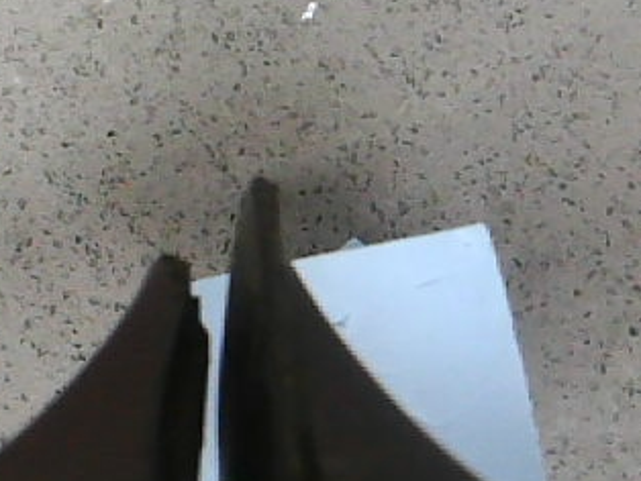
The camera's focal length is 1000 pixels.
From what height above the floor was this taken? It's 0.292 metres up.
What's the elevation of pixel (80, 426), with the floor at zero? It's 0.208 metres up.
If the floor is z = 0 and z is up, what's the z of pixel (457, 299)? Its height is 0.118 metres.
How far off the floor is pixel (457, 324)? It's 0.118 metres up.
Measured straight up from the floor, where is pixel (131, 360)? Its height is 0.195 metres.
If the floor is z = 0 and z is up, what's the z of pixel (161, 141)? Its height is 0.000 metres.
